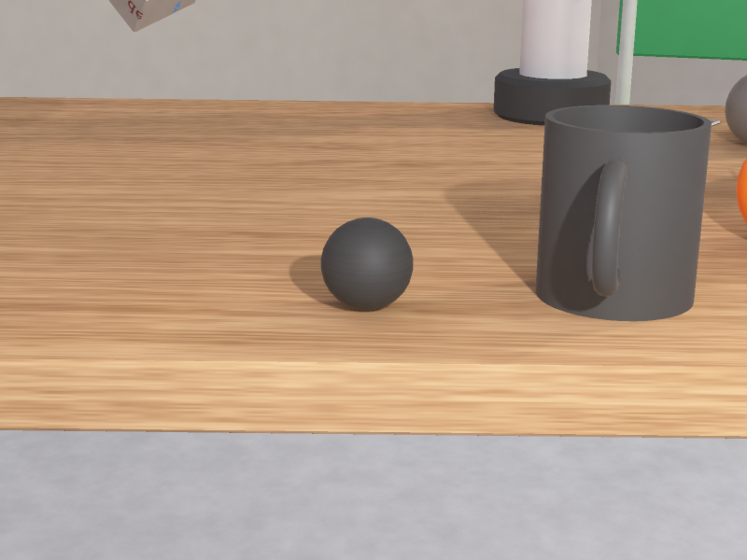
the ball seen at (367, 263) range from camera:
19.4 in
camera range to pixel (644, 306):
19.8 in
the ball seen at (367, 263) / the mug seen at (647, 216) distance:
4.6 in
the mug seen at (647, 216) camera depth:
19.3 in
